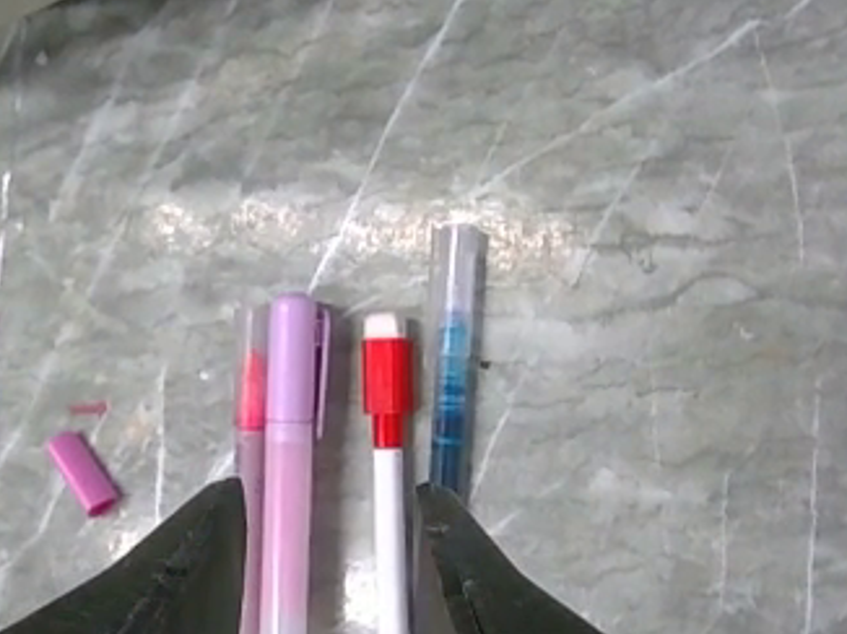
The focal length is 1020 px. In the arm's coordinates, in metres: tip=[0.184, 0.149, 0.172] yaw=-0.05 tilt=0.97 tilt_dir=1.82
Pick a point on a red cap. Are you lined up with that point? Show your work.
Red cap: pixel (388, 380)
Where the gripper would land if lowered straight down: (565, 465)
Gap right in the image ≈ -0.050 m
Gap up in the image ≈ 0.026 m
Image right, in the arm's axes = (cos(yaw), sin(yaw)) = (cos(-0.05), sin(-0.05)) = (0.999, -0.050)
Image up, in the arm's axes = (-sin(yaw), cos(yaw)) = (0.050, 0.999)
Move = gap right × image right + gap up × image up = -0.050 × (0.999, -0.050) + 0.026 × (0.050, 0.999) = (-0.049, 0.028) m
Target = tip + move = (0.184, 0.149) + (-0.049, 0.028) = (0.135, 0.177) m
Distance to move = √((-0.049)² + 0.028²) = 0.056 m
Lined up (within 0.02 m)? 0.056 ≥ 0.02, so no
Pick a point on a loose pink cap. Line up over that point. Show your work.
Loose pink cap: pixel (84, 471)
Where the gripper would land if lowered straight down: (565, 465)
Gap right in the image ≈ -0.164 m
Gap up in the image ≈ -0.005 m
Image right, in the arm's axes = (cos(yaw), sin(yaw)) = (cos(-0.05), sin(-0.05)) = (0.999, -0.050)
Image up, in the arm's axes = (-sin(yaw), cos(yaw)) = (0.050, 0.999)
Move = gap right × image right + gap up × image up = -0.164 × (0.999, -0.050) + (-0.005) × (0.050, 0.999) = (-0.164, 0.003) m
Target = tip + move = (0.184, 0.149) + (-0.164, 0.003) = (0.020, 0.152) m
Distance to move = √((-0.164)² + 0.003²) = 0.164 m
Already lined up (within 0.02 m)? 0.164 ≥ 0.02, so no
